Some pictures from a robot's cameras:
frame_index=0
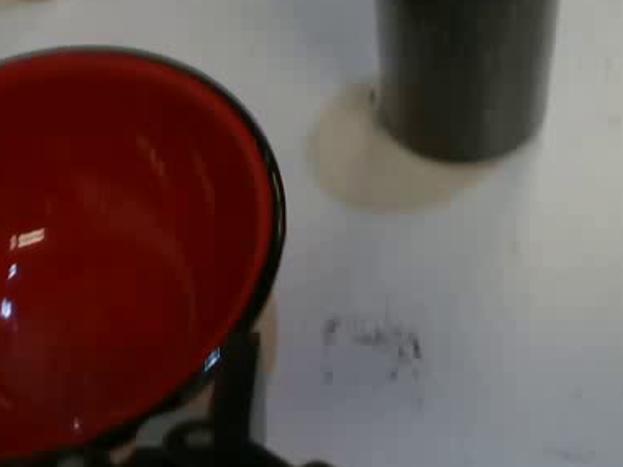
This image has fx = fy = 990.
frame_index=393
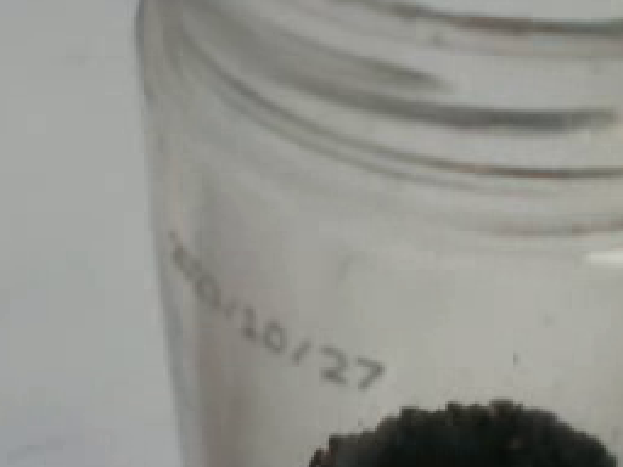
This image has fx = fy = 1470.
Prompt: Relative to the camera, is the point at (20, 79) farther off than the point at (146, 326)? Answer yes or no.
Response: Yes.

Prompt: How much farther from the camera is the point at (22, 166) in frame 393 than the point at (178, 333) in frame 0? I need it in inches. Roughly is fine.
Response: 3 in.

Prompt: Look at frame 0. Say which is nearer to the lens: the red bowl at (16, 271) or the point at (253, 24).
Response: The red bowl at (16, 271).

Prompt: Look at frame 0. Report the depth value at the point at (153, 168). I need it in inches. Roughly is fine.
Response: Approximately 14 in.

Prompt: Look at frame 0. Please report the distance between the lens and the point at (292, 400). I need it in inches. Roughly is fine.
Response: Approximately 13 in.

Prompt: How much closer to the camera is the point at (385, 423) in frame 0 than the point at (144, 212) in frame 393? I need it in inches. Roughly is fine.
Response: 3 in.

